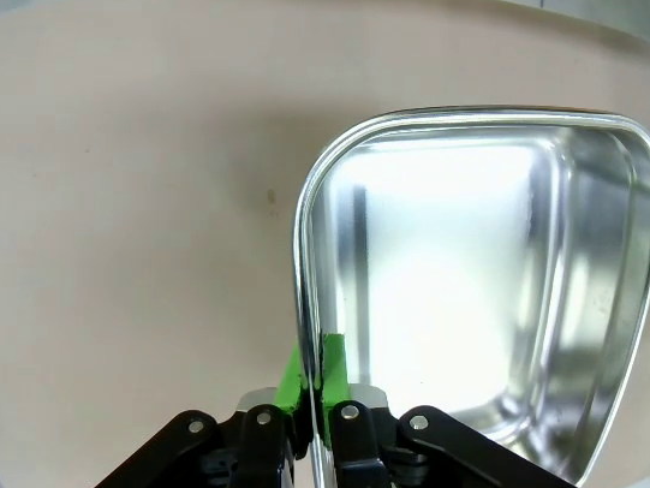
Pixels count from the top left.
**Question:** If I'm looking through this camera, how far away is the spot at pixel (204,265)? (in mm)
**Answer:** 321

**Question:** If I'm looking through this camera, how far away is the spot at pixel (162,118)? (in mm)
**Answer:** 297

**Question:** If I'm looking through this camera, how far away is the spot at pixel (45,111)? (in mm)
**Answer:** 279

